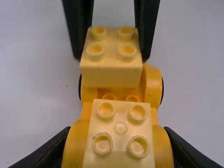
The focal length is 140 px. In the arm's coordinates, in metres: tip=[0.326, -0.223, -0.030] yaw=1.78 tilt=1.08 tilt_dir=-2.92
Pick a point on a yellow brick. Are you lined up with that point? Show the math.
Yellow brick: pixel (120, 120)
Spot straight below the gripper: (115, 134)
Error right in the image ~ 0.004 m
Error up in the image ~ -0.002 m
Image right, in the arm's axes = (cos(yaw), sin(yaw)) = (cos(1.78), sin(1.78)) = (-0.208, 0.978)
Image up, in the arm's axes = (-sin(yaw), cos(yaw)) = (-0.978, -0.208)
Move = error right * image right + error up * image up = 0.004 * (-0.208, 0.978) + (-0.002) * (-0.978, -0.208) = (0.001, 0.004) m
New position = tip + move = (0.326, -0.223) + (0.001, 0.004) = (0.327, -0.219) m
Distance to move = sqrt(0.001**2 + 0.004**2) = 0.004 m
Lined up (within 0.02 m)? 0.004 < 0.02, so yes
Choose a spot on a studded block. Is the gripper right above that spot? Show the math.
Studded block: pixel (120, 130)
Spot straight below the gripper: (115, 134)
Error right in the image ~ 0.004 m
Error up in the image ~ -0.007 m (as if seen from straight overhead; perspective puts the point's pixel above the landing spot)
Image right, in the arm's axes = (cos(yaw), sin(yaw)) = (cos(1.78), sin(1.78)) = (-0.208, 0.978)
Image up, in the arm's axes = (-sin(yaw), cos(yaw)) = (-0.978, -0.208)
Move = error right * image right + error up * image up = 0.004 * (-0.208, 0.978) + (-0.007) * (-0.978, -0.208) = (0.006, 0.005) m
New position = tip + move = (0.326, -0.223) + (0.006, 0.005) = (0.332, -0.218) m
Distance to move = sqrt(0.006**2 + 0.005**2) = 0.008 m
Lined up (within 0.02 m)? 0.008 < 0.02, so yes
